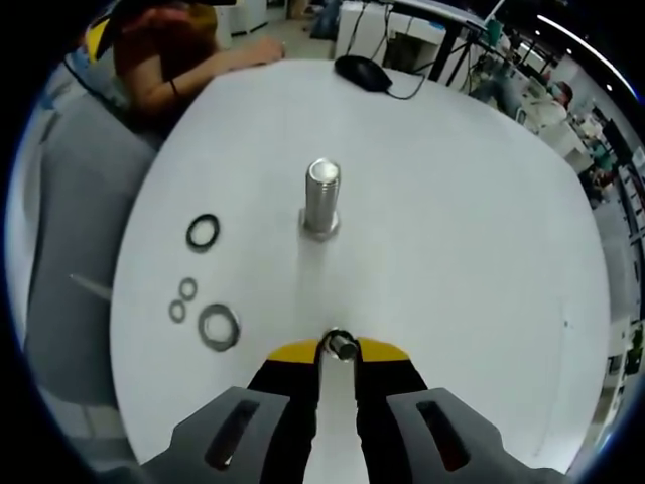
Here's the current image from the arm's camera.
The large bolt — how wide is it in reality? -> 0.019 m
